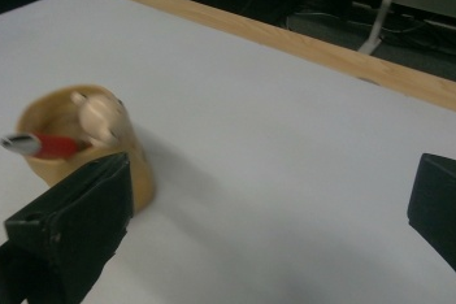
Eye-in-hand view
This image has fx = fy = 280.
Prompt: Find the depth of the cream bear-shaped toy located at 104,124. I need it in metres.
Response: 0.158

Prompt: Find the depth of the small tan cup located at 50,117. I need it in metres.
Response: 0.208

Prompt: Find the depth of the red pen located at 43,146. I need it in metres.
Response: 0.144

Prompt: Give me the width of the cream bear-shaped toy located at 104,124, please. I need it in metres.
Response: 0.026

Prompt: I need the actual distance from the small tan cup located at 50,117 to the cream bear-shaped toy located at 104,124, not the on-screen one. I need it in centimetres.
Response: 8.3

